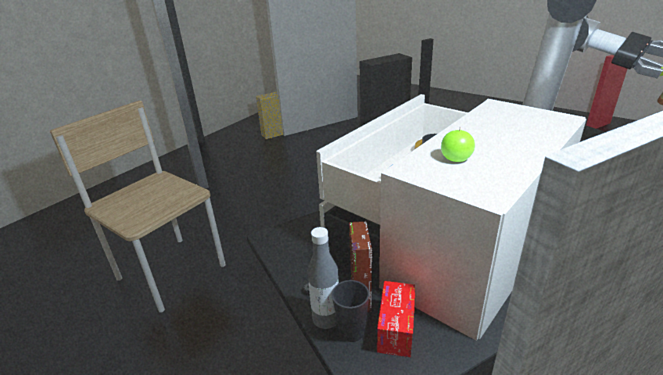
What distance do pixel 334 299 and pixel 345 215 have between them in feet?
1.08

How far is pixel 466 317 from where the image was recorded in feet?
2.71

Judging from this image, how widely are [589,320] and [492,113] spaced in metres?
0.79

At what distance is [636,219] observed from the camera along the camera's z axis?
279 millimetres

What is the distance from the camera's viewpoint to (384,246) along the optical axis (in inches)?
35.34

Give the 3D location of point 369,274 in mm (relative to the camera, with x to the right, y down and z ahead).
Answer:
(77, 178, 853)

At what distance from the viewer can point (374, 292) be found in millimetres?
959

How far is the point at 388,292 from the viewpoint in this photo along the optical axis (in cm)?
86.1

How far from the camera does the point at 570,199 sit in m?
0.22

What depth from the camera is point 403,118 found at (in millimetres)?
1158

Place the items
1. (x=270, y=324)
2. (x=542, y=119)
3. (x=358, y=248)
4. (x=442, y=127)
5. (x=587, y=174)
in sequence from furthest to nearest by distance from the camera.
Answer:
(x=270, y=324), (x=442, y=127), (x=542, y=119), (x=358, y=248), (x=587, y=174)

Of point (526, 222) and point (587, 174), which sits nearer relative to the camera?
point (587, 174)

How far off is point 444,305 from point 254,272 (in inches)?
58.93

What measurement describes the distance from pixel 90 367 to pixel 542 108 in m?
1.97

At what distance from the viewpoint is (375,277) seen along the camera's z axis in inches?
39.35

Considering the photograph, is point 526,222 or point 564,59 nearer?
point 526,222

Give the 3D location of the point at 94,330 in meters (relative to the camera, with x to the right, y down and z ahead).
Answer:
(-1.086, 0.653, 1.916)
